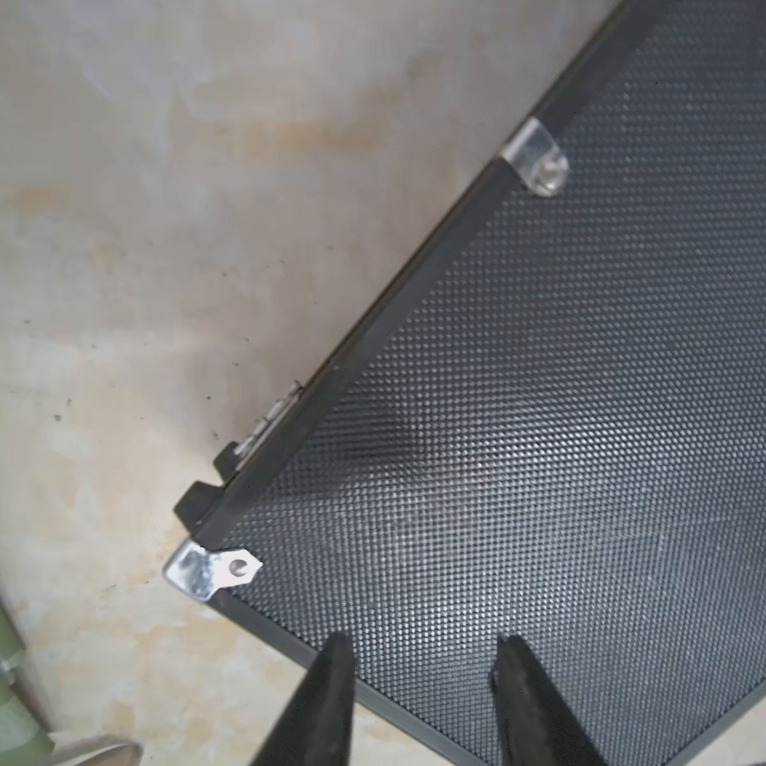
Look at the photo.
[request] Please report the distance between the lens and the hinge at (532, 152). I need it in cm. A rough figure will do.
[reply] around 10 centimetres
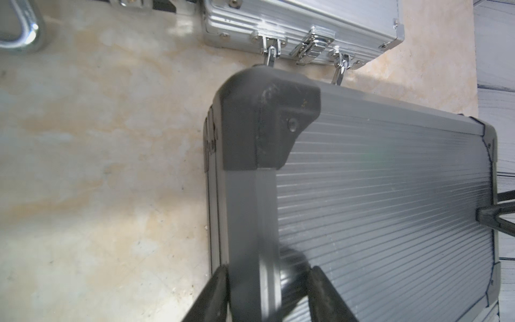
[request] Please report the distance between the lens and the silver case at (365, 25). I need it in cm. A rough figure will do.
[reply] around 17 centimetres
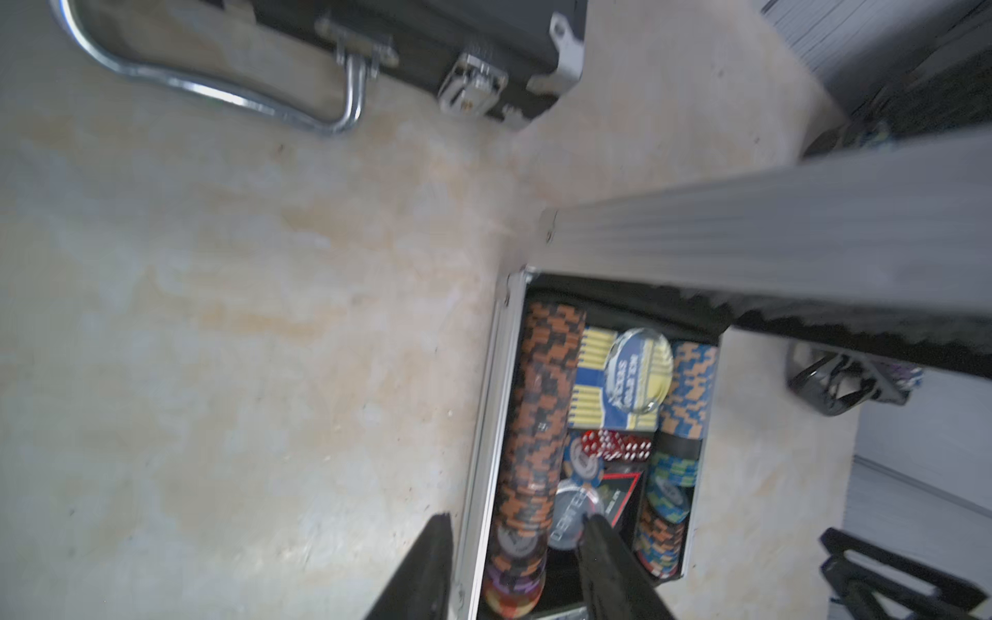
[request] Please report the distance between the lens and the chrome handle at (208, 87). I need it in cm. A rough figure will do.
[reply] around 15 centimetres
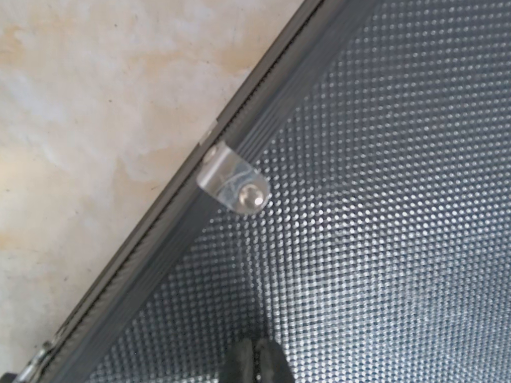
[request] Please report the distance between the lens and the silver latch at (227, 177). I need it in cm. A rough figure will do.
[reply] around 8 centimetres
